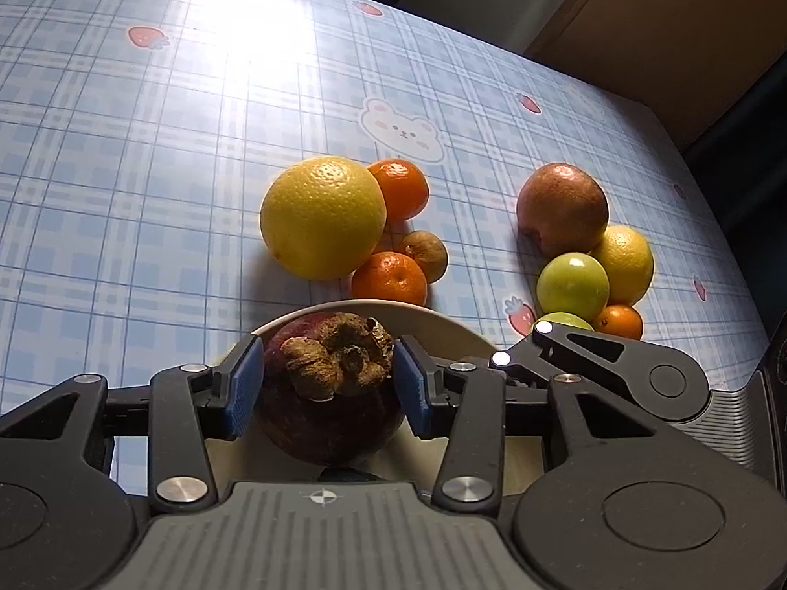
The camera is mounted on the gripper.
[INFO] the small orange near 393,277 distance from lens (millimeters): 225
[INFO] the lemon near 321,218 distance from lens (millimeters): 205
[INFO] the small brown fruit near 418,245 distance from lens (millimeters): 248
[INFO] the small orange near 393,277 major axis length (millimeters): 35
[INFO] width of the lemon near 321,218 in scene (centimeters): 5.7
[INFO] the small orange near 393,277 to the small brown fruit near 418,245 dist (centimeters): 3.1
